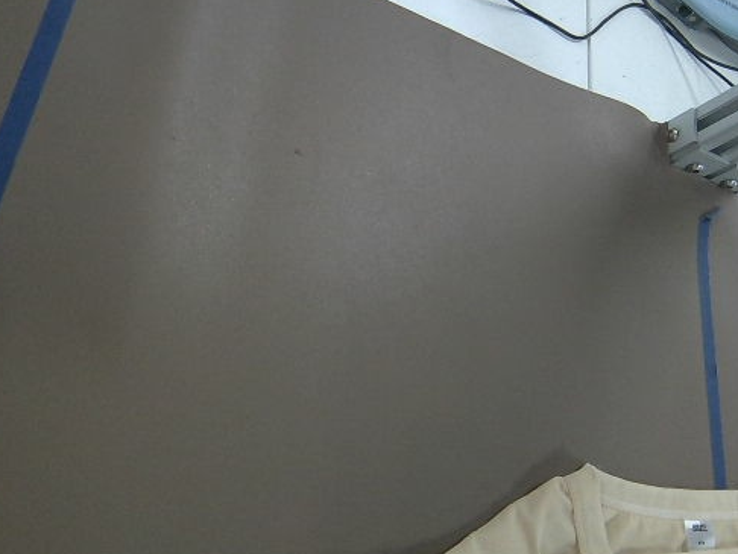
Could you check if the spot at pixel 169,448 is closer to the camera than 100 mm? Answer yes or no. Answer: No
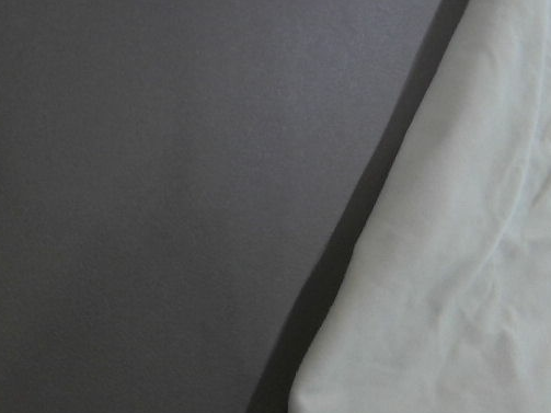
Could you check if the spot at pixel 83,411 is closer to the camera than 50 mm? Answer yes or no. Answer: No
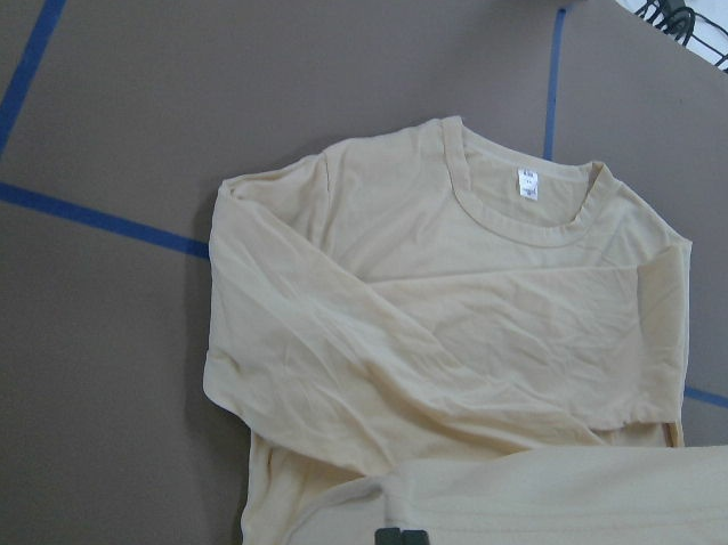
Could you check if the spot at pixel 258,88 is closer to the camera than 500 mm? Answer yes or no. Answer: Yes
